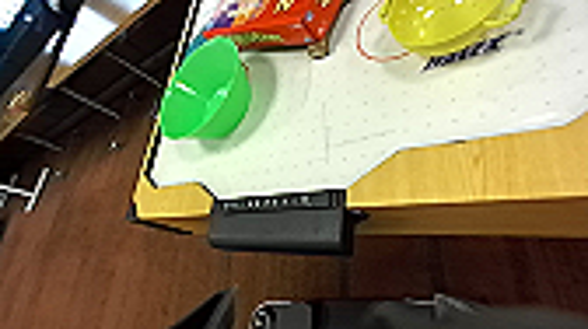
Operator: Give the depth of the dark block relative to the camera. Give it in m. Just the number.
Robot: 0.422
Operator: Tell me if the dark block would slide into a 0.2 m opening without touching the sides.
Robot: Yep.
